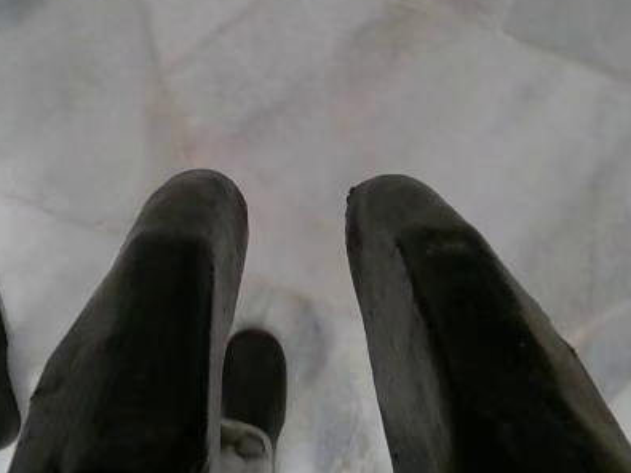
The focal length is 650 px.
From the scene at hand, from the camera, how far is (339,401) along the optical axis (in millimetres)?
688

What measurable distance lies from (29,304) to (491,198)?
1.650ft

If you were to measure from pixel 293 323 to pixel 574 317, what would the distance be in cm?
29.1

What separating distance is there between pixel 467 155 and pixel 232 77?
0.262m

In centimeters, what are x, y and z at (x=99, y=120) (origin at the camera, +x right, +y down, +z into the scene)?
(-23.3, -12.5, 67.4)

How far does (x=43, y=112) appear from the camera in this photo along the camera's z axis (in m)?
0.673

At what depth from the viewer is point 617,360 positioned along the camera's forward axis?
0.698m

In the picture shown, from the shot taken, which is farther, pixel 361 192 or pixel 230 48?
pixel 230 48

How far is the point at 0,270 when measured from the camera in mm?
679

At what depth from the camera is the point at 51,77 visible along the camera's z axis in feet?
2.202

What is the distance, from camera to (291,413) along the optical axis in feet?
2.261

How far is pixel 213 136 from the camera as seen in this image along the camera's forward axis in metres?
0.678

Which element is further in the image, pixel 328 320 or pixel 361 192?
pixel 328 320

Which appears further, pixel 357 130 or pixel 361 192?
pixel 357 130

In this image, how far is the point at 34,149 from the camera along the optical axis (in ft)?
2.211

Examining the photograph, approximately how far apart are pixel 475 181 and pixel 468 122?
0.063 m

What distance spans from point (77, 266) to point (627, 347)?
581 millimetres

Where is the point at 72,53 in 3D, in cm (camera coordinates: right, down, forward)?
(-26.3, -19.8, 67.1)

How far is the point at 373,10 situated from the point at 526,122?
7.88 inches

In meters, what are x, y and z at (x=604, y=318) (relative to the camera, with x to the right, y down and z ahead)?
(0.297, 0.083, 0.696)

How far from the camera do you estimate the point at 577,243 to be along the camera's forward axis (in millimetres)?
692
